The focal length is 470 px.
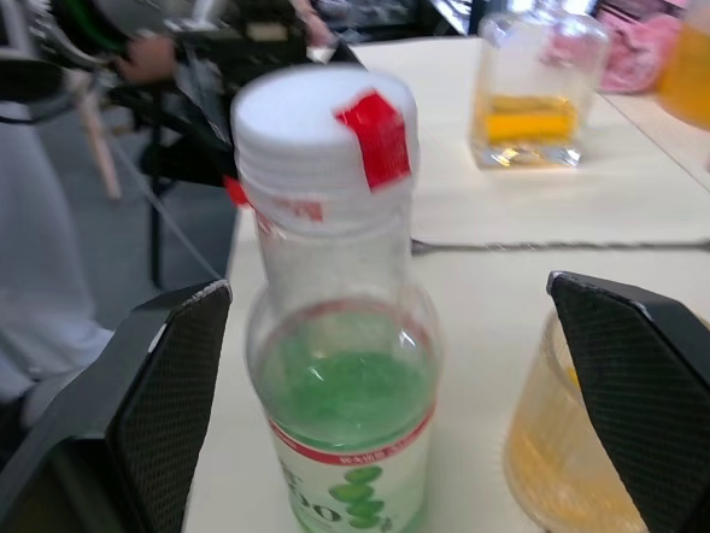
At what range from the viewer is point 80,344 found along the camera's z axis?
3.454 feet

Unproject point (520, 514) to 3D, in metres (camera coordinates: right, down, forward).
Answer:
(0.076, 0.114, 0.219)

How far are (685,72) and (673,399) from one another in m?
0.515

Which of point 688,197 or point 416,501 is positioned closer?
point 416,501

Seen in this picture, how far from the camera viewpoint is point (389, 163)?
0.094 meters

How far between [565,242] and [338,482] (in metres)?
0.271

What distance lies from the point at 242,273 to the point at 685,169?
1.308 ft

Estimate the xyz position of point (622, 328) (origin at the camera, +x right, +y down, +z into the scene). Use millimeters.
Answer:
(44, 10, 78)

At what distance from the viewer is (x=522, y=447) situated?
207mm

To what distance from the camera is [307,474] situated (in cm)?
15.6

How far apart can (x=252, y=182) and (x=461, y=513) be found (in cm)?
19.1

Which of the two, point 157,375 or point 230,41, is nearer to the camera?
point 157,375

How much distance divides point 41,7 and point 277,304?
310 mm

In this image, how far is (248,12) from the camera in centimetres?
24.2

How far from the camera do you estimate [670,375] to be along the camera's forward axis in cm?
6.7

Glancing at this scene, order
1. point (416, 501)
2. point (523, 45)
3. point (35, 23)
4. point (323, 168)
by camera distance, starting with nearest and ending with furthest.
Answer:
1. point (323, 168)
2. point (416, 501)
3. point (35, 23)
4. point (523, 45)

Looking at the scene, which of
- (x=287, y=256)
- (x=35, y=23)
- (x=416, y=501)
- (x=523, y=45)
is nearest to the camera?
(x=287, y=256)

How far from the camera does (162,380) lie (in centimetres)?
6.6

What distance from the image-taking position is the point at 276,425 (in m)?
0.149

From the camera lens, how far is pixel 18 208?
832 mm

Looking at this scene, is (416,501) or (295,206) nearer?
(295,206)

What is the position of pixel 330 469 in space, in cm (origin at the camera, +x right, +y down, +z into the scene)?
(-0.8, 6.4, 15.0)

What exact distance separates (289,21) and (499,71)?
21.7cm
